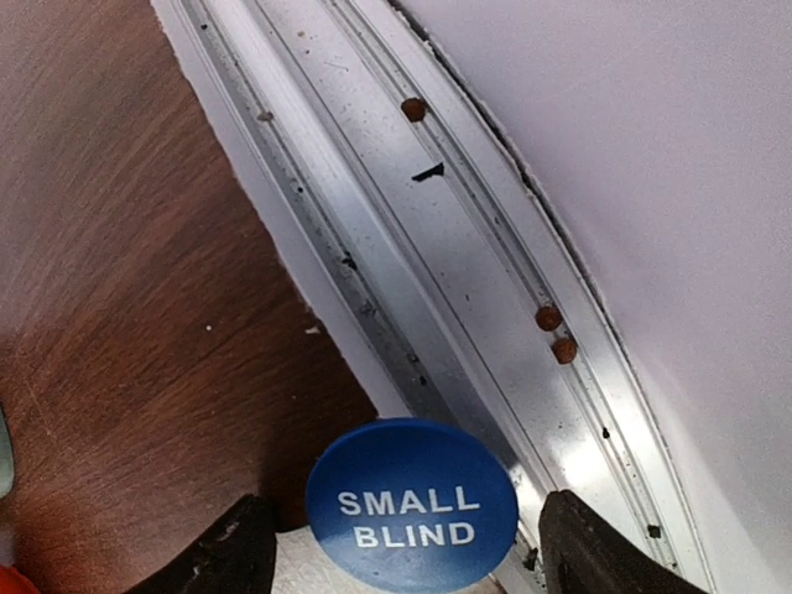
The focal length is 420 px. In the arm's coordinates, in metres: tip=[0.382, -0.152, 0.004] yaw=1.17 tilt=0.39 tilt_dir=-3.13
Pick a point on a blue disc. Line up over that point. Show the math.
Blue disc: pixel (413, 504)
Spot straight below the gripper: (408, 519)
Offset right in the picture ≈ 0.002 m
Offset up in the picture ≈ 0.011 m
Picture right, in the arm's axes = (cos(yaw), sin(yaw)) = (cos(1.17), sin(1.17)) = (0.390, 0.921)
Picture up, in the arm's axes = (-sin(yaw), cos(yaw)) = (-0.921, 0.390)
Move = offset right × picture right + offset up × picture up = 0.002 × (0.390, 0.921) + 0.011 × (-0.921, 0.390) = (-0.009, 0.006) m
New position = tip + move = (0.382, -0.152) + (-0.009, 0.006) = (0.373, -0.146) m
Length of the move = √((-0.009)² + 0.006²) = 0.011 m
Lined up before the move (within 0.02 m)? 0.011 < 0.02, so yes
